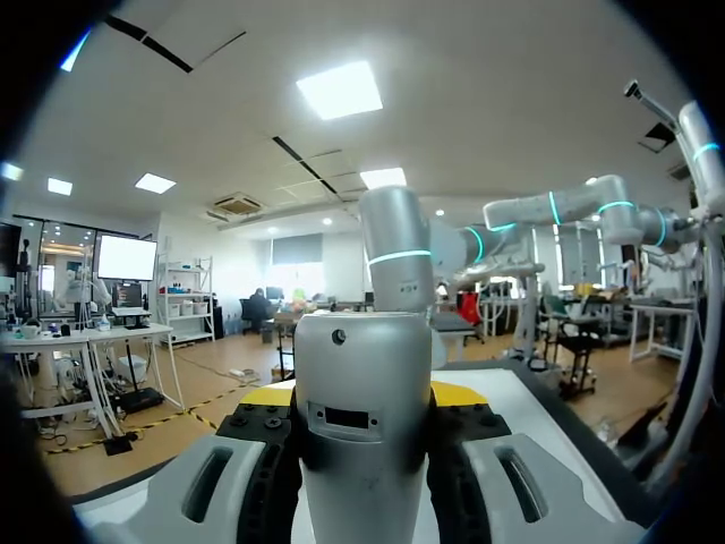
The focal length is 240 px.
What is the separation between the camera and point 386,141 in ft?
7.66

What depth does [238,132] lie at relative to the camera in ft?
6.04

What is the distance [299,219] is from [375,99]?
3350 mm

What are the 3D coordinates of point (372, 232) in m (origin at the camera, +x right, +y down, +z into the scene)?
(0.006, -0.069, 0.343)

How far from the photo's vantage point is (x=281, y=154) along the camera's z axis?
243.4 centimetres

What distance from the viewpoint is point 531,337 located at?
1859 millimetres

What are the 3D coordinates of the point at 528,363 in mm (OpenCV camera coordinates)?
(1460, 753, 1737)

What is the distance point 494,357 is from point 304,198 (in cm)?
392.3

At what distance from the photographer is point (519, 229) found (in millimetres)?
613

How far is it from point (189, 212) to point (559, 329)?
20.523 feet

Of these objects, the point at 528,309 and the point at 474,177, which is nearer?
the point at 528,309

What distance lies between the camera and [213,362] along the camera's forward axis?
283.3cm

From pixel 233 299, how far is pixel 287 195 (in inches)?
112.82

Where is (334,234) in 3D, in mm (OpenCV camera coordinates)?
(-740, -1032, 5227)

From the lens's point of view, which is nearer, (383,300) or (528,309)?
(383,300)

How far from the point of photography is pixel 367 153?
2609 mm

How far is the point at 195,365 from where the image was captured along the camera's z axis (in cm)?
255.0

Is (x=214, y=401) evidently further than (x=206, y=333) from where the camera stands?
No

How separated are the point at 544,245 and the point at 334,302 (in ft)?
15.08

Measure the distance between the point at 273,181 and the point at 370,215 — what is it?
11.103ft

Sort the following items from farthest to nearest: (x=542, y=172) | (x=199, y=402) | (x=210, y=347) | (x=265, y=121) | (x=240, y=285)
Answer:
(x=240, y=285)
(x=210, y=347)
(x=542, y=172)
(x=265, y=121)
(x=199, y=402)

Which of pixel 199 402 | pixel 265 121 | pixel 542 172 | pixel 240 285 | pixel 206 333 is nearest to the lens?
pixel 199 402

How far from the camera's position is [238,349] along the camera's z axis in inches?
143.57
